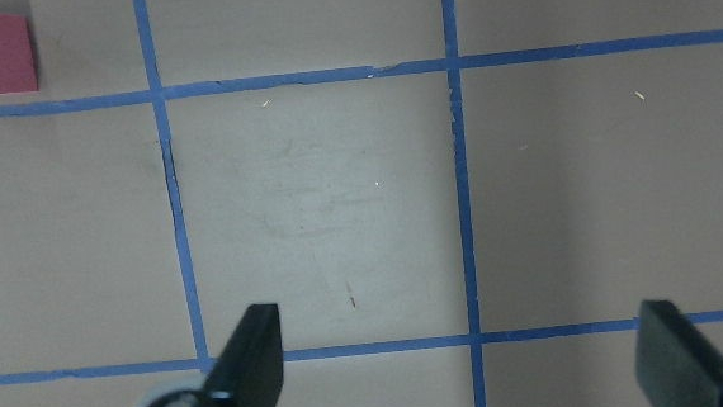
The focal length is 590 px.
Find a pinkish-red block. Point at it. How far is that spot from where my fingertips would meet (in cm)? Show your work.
Where the fingertips would meet: at (459, 312), depth ≈ 15.9 cm
Pinkish-red block: at (18, 75), depth ≈ 45.8 cm
Ahead = object depth - fingertip depth = 45.8 - 15.9 = 29.9 cm
Right of the fingertips ≈ -32.0 cm
Down from the fingertips ≈ -11.0 cm
Straight-line distance = sqrt(ahead^2 + right^2 + down^2) = sqrt(29.9^2 + (-32.0)^2 + (-11.0)^2) = 45.2 cm
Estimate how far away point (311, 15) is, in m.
0.468
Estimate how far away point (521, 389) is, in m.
0.531
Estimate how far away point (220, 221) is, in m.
0.501
